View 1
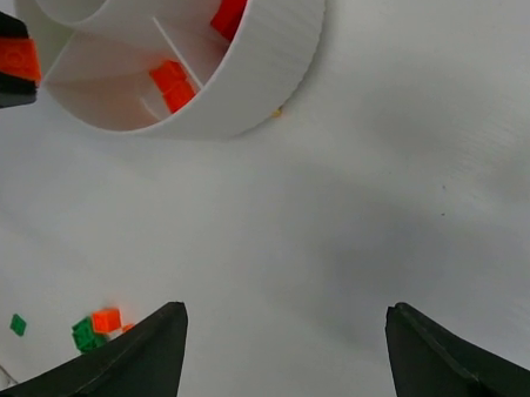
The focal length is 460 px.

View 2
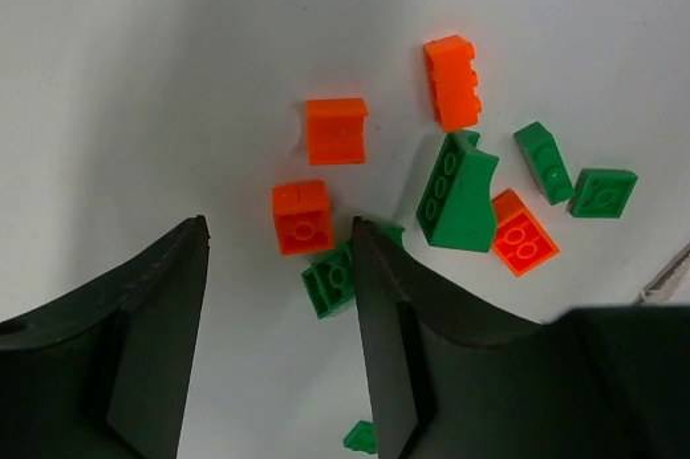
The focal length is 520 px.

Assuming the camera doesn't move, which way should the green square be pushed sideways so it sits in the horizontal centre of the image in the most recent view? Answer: left
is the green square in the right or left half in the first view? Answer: left
